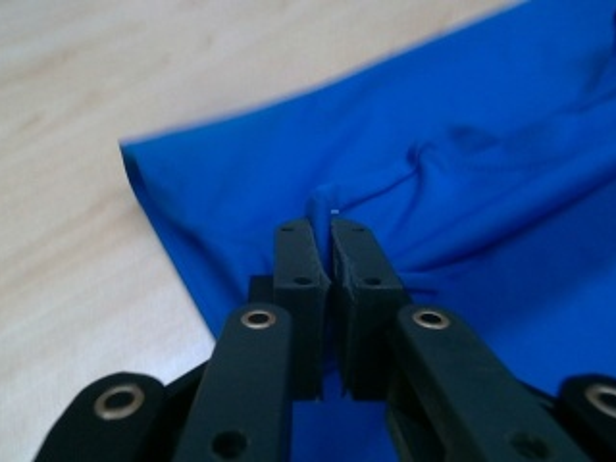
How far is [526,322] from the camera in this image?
5.28 inches

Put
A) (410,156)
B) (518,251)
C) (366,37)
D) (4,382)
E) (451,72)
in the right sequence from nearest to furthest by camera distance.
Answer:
(4,382) → (518,251) → (410,156) → (451,72) → (366,37)

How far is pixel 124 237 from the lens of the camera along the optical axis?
171mm

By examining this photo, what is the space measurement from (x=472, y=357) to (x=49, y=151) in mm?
224

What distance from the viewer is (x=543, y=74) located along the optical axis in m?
0.227

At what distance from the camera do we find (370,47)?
0.255 metres

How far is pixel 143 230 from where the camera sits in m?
0.173

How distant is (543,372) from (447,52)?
0.179 m

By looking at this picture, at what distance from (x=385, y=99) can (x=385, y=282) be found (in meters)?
0.155

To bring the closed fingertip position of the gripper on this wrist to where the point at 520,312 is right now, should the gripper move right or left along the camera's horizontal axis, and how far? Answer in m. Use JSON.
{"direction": "right", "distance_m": 0.066}

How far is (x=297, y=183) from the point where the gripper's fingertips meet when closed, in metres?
0.075

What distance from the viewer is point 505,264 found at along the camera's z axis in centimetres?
15.8

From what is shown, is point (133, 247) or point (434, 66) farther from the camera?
point (434, 66)

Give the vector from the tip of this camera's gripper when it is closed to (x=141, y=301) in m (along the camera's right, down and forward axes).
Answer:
(-0.063, 0.018, 0.037)

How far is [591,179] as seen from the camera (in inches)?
7.07

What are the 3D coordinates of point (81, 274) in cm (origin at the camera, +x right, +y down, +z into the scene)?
(-9.0, 1.7, 15.9)

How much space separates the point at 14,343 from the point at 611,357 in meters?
0.191

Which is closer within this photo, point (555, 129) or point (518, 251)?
point (518, 251)

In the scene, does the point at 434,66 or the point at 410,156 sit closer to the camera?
the point at 410,156

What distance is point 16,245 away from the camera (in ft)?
0.557

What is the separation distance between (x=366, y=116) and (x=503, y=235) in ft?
0.274

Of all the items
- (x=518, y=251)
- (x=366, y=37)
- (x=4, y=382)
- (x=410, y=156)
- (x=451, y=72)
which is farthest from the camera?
(x=366, y=37)

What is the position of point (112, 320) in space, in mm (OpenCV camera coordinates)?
(-71, 33, 147)

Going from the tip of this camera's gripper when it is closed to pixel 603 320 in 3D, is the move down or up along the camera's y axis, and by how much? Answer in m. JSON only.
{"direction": "down", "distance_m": 0.019}

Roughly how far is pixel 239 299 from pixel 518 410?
104mm

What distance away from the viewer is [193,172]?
183 millimetres

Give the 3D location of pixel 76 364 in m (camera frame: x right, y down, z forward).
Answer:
(-0.079, 0.046, 0.136)
